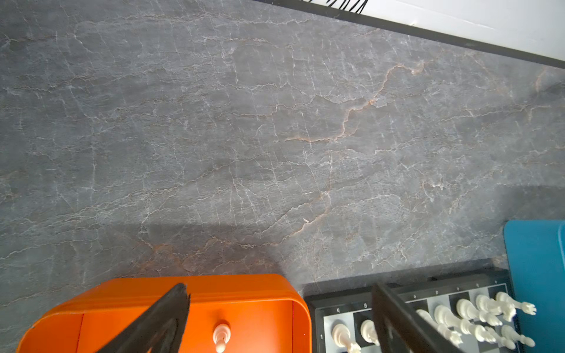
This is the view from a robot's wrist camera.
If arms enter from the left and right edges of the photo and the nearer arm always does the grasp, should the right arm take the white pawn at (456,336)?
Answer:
yes
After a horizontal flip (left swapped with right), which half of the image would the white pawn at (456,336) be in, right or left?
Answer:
left
